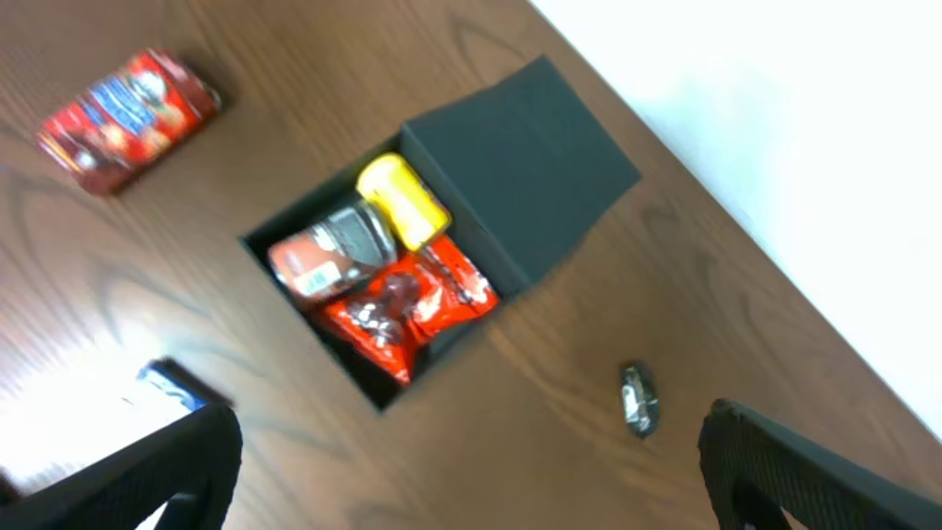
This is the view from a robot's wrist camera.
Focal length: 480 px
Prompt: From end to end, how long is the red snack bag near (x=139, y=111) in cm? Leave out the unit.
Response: 13.5

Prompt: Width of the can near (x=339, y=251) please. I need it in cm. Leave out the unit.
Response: 6.5

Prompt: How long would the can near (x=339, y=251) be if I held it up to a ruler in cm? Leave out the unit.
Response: 10.6

